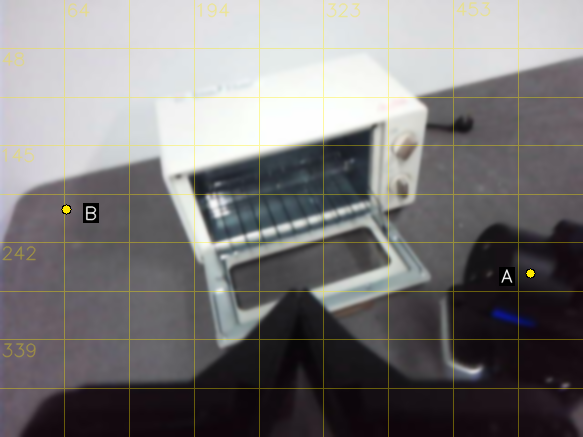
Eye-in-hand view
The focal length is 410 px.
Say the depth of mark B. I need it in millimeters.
Approx. 799 mm
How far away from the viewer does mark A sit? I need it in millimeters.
Approx. 284 mm
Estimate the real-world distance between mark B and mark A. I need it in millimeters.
Approx. 795 mm
